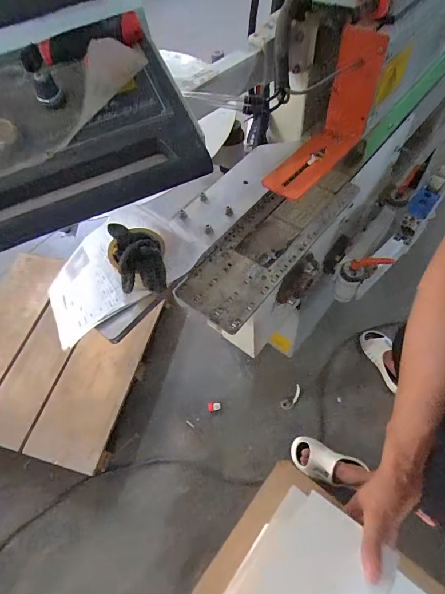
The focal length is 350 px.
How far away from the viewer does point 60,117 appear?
40.0 cm

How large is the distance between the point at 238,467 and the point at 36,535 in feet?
2.30

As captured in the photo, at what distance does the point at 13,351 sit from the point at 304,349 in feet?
3.99

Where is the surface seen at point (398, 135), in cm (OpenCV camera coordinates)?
(43.6, -39.9, 87.1)

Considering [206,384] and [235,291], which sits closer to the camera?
[235,291]

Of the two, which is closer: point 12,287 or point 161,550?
point 161,550

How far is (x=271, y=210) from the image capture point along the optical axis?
722 mm

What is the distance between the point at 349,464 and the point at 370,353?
0.45 meters

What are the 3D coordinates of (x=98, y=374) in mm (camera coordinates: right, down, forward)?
(-482, 302, 1372)

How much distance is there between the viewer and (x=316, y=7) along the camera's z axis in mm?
635

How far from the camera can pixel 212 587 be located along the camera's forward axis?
103.8 centimetres

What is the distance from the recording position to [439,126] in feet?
3.59

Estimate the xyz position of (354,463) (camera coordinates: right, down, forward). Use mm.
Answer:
(440, 552, 1171)

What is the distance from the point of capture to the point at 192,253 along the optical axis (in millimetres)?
647

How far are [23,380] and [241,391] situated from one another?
83.4 centimetres

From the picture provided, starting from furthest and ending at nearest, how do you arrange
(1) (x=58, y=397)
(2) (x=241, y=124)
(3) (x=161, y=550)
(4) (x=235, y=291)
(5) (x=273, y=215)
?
(1) (x=58, y=397)
(3) (x=161, y=550)
(2) (x=241, y=124)
(5) (x=273, y=215)
(4) (x=235, y=291)

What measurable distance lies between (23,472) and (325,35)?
5.073ft

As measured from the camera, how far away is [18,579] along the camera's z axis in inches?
43.17

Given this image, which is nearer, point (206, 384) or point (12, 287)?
point (206, 384)

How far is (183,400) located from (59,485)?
0.51 m

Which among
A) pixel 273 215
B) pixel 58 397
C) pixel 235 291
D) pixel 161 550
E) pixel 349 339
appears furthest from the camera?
pixel 349 339

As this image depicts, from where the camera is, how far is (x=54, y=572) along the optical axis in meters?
1.10

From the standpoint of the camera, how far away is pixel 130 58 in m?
0.41
